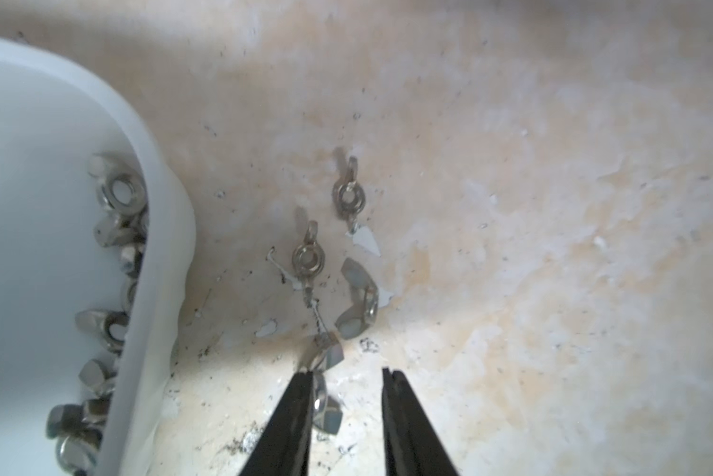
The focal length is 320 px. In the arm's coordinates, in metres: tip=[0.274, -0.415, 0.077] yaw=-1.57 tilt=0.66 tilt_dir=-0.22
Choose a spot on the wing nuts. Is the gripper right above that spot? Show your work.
Wing nuts: pixel (306, 260)
Going straight down, the gripper lands at: (336, 340)
Error right in the picture ≈ -0.015 m
Error up in the picture ≈ 0.035 m
Picture right, in the arm's axes = (cos(yaw), sin(yaw)) = (cos(-1.57), sin(-1.57)) = (0.001, -1.000)
Picture up, in the arm's axes = (-sin(yaw), cos(yaw)) = (1.000, 0.001)
Move = error right × picture right + error up × picture up = -0.015 × (0.001, -1.000) + 0.035 × (1.000, 0.001) = (0.035, 0.015) m
Target = tip + move = (0.274, -0.415) + (0.035, 0.015) = (0.309, -0.400) m
Length of the move = √(0.035² + 0.015²) = 0.038 m
Lined up (within 0.02 m)? 0.038 ≥ 0.02, so no
